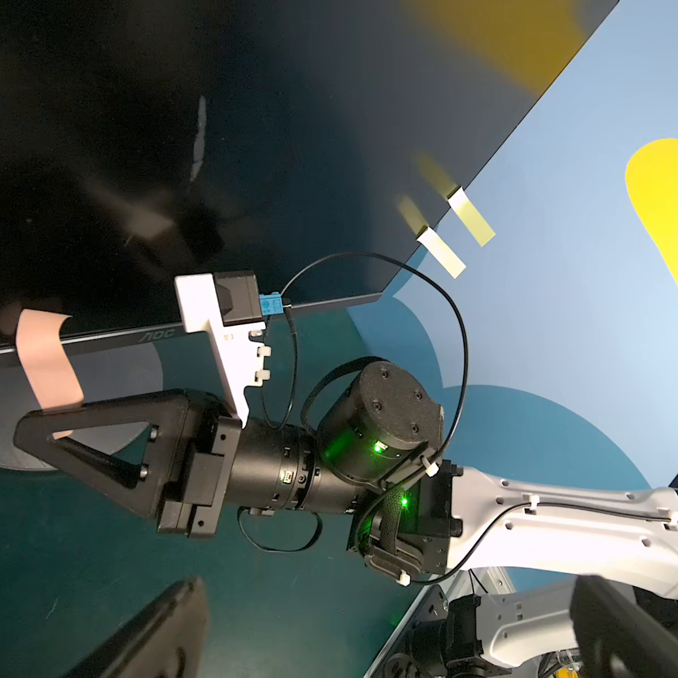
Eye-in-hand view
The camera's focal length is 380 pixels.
Moving forward 50 mm along where it's aimed, does the hand stay short of the pink sticky note at column 47, row 363? (Y/N) -> Y.
Shift the hand to face the pink sticky note at column 47, row 363: how much over and up or down? -> Move 180 mm left and 1 mm up to align with the pink sticky note at column 47, row 363.
